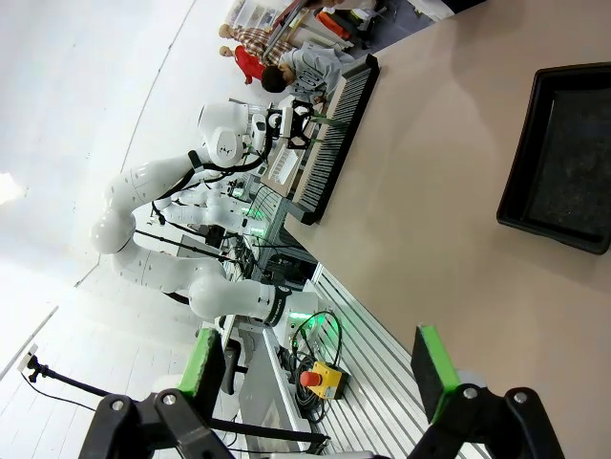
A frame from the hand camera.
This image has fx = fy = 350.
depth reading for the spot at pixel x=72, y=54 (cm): 379
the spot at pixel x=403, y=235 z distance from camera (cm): 53
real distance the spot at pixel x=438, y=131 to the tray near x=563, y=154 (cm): 26
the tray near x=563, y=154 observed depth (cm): 28
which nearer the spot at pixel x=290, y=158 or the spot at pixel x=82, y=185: spot at pixel x=290, y=158
